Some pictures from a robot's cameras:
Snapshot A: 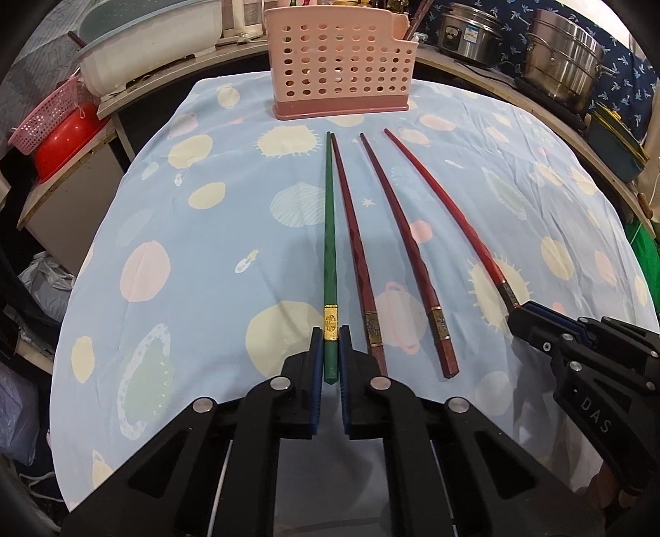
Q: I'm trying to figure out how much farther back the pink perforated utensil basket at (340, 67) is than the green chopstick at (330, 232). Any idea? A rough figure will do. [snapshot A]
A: Just about 6 centimetres.
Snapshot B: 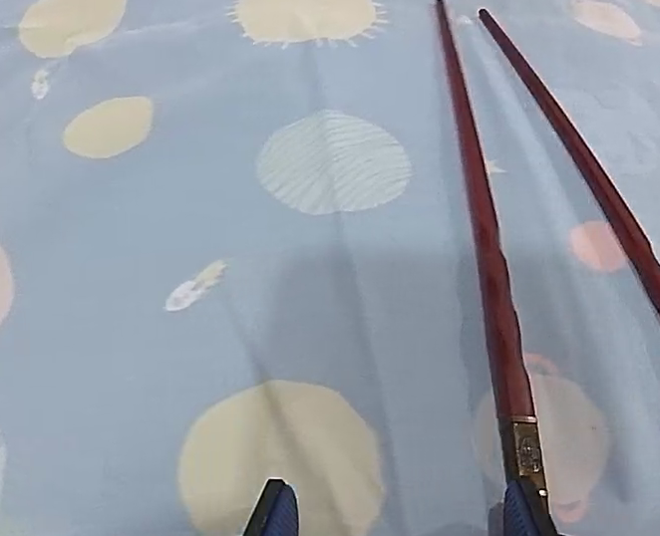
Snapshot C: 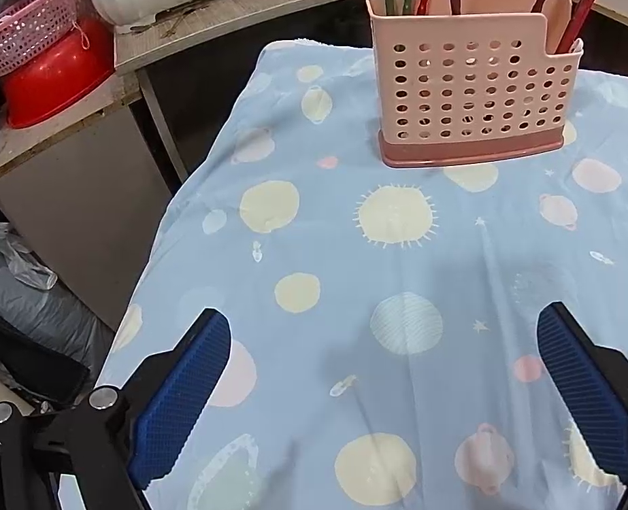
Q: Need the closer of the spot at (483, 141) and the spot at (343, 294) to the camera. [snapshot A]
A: Should be the spot at (343, 294).
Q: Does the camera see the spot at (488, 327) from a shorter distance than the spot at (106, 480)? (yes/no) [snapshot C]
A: No.
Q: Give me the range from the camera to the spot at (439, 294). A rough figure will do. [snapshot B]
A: It's about 16 centimetres away.
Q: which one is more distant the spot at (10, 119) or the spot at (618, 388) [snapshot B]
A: The spot at (10, 119) is further away.
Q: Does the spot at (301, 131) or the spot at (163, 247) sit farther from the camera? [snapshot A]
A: The spot at (301, 131), by depth.
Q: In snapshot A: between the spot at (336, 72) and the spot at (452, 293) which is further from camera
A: That would be the spot at (336, 72).
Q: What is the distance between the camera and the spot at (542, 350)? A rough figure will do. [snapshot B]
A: About 15 centimetres.
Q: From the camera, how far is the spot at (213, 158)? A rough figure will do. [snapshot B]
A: I'd estimate 19 centimetres.
